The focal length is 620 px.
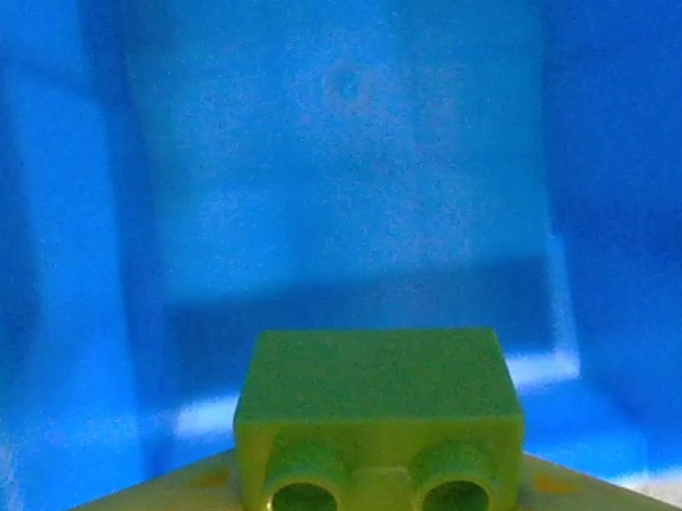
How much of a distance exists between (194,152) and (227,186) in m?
0.014

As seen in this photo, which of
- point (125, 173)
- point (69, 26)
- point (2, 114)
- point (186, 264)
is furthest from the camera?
point (186, 264)

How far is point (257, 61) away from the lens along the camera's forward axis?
0.186 m

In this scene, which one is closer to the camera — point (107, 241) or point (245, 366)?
point (107, 241)

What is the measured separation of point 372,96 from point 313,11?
0.030m

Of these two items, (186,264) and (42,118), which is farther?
(186,264)

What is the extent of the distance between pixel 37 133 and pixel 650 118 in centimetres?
13.4

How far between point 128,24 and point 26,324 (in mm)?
111

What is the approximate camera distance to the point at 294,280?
19.7cm

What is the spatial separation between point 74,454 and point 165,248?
0.284ft

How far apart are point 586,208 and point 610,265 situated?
0.019 meters

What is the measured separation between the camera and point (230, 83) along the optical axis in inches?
7.34

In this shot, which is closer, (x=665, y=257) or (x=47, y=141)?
(x=47, y=141)

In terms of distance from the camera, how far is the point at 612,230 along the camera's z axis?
0.561 ft

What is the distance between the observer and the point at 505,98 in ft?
0.638

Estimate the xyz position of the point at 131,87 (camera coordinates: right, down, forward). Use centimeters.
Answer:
(-6.1, -4.9, 18.4)

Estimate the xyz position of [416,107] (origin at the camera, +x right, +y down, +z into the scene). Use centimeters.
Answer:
(2.4, -4.6, 19.3)

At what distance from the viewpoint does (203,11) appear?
7.15 inches

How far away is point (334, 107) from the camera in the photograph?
7.50 inches

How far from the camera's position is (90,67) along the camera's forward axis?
15.4 centimetres

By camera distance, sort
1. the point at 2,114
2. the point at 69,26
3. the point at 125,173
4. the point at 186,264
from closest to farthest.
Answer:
the point at 2,114, the point at 69,26, the point at 125,173, the point at 186,264

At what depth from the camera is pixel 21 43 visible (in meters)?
0.113

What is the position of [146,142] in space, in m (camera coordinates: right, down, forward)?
(-0.057, -0.033, 0.187)
